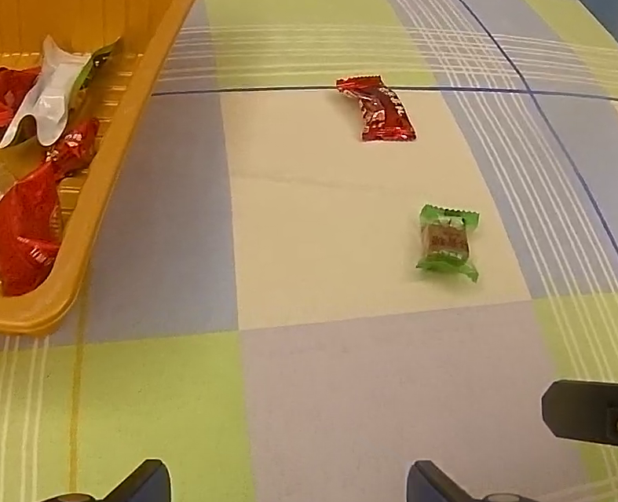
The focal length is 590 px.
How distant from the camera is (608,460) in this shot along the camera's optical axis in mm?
230

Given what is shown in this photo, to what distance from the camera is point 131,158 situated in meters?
0.316

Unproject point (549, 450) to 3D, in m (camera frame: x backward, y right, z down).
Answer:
(-0.231, 0.107, 0.085)

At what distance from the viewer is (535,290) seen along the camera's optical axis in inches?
11.27

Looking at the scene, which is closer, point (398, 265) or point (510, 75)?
point (398, 265)

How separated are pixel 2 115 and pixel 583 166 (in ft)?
1.177

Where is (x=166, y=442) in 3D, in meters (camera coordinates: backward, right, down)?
(-0.219, -0.056, 0.075)

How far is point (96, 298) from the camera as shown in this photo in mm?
257

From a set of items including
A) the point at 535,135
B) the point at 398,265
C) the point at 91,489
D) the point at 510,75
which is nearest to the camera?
the point at 91,489

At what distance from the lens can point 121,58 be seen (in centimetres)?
36.7

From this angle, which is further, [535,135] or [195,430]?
[535,135]

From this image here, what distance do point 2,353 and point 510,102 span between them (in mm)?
352

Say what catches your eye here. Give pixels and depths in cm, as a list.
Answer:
- orange tray [147,67]: 26.2 cm
- green-wrapped candy [447,241]: 28.1 cm
- red-wrapped candy [377,109]: 34.2 cm

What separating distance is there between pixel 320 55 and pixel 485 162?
0.137 meters

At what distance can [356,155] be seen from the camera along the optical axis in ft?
1.092

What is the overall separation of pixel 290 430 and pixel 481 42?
348 millimetres

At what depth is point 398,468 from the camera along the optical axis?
221 millimetres

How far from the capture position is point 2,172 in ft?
0.927
